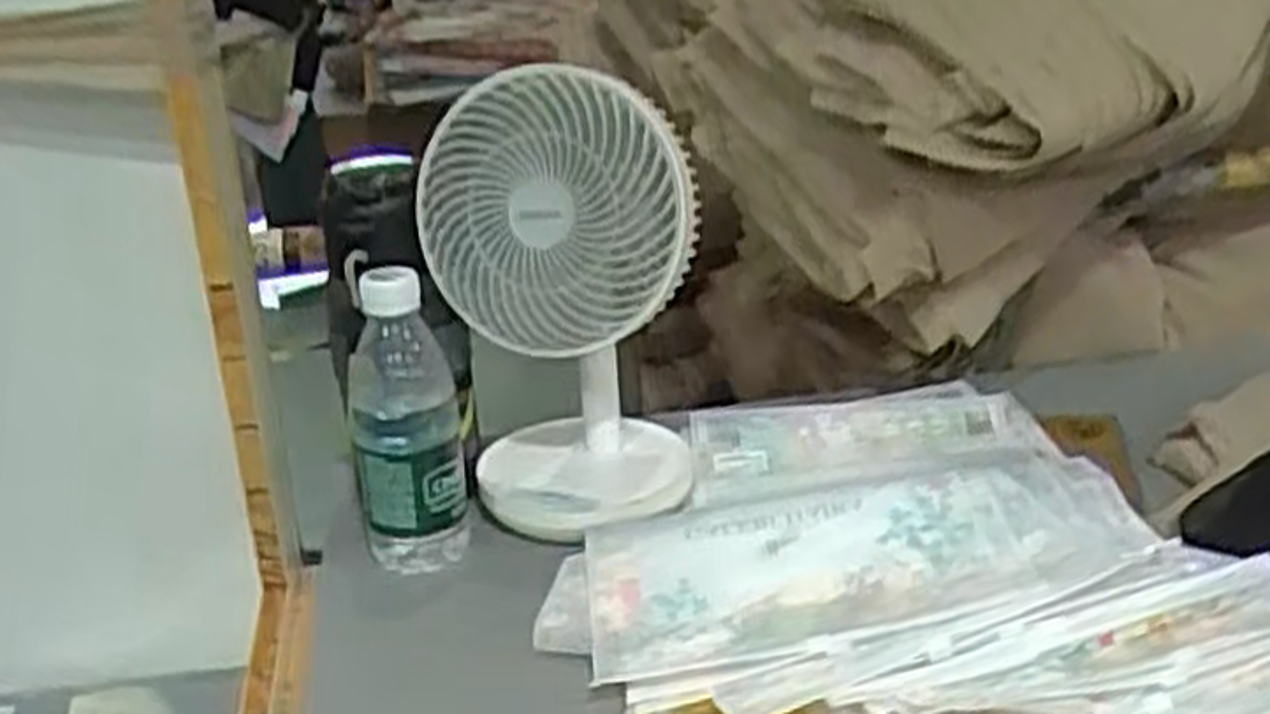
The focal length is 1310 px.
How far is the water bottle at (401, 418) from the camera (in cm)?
75.6
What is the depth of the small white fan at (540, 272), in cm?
77.0
